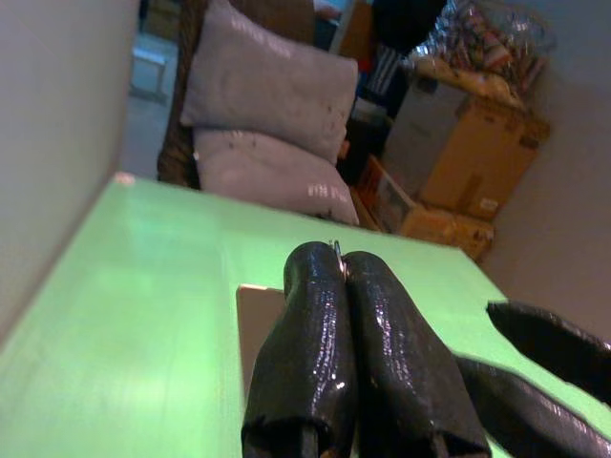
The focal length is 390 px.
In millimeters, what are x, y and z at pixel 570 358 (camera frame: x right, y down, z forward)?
(138, 68, 206)

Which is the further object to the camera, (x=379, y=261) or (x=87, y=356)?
(x=87, y=356)

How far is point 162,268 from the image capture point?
430mm

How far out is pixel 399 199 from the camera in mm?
1267

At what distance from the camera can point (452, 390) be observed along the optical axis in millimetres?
60

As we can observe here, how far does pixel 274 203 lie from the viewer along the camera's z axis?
0.889 m

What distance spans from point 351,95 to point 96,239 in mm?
760

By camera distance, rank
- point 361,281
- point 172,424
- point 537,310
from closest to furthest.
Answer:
point 361,281 → point 537,310 → point 172,424

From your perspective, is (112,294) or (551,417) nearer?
(551,417)

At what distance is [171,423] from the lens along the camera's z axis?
28.5 cm

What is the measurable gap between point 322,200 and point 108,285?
632mm

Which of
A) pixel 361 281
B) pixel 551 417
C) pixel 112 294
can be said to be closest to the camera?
pixel 361 281

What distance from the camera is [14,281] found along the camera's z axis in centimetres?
26.8

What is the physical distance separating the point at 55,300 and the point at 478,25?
129.9 centimetres

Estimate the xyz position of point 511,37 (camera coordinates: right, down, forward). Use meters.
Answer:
(0.595, -0.570, 1.143)

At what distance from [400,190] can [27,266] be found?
113.8 cm

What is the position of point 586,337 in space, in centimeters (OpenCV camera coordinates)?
(14.4, 5.5, 20.2)

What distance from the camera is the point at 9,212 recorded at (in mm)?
236

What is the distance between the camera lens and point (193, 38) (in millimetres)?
842

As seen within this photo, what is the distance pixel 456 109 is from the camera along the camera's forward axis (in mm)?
1140

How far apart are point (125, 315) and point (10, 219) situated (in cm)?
14.5

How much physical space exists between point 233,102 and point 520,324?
0.777 metres
